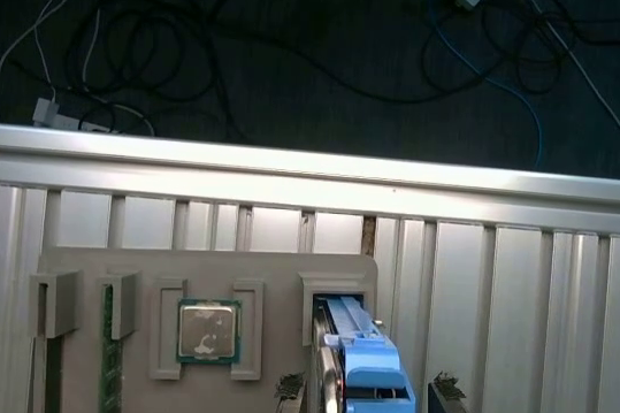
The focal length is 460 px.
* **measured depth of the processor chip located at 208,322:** 26.4 centimeters
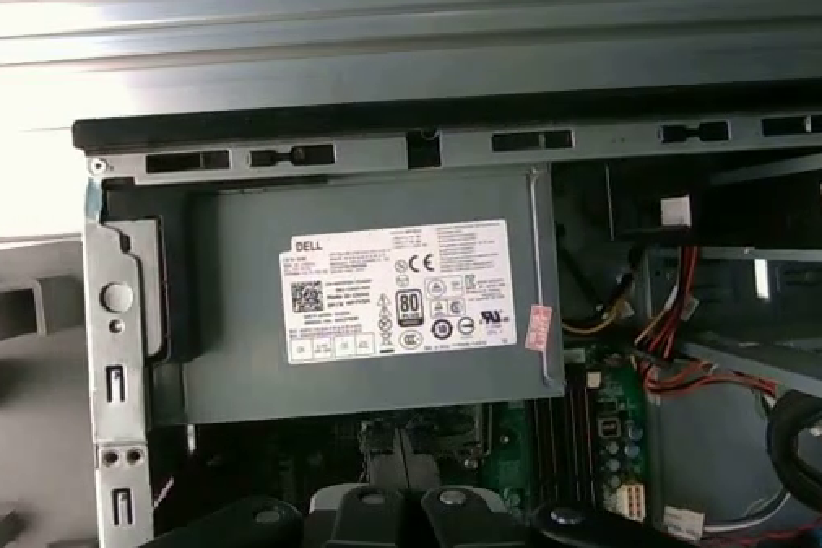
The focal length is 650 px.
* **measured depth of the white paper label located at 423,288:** 21.7 centimeters
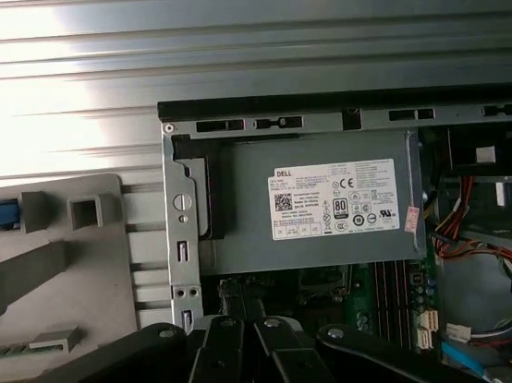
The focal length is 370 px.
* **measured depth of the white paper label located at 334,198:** 21.8 centimeters
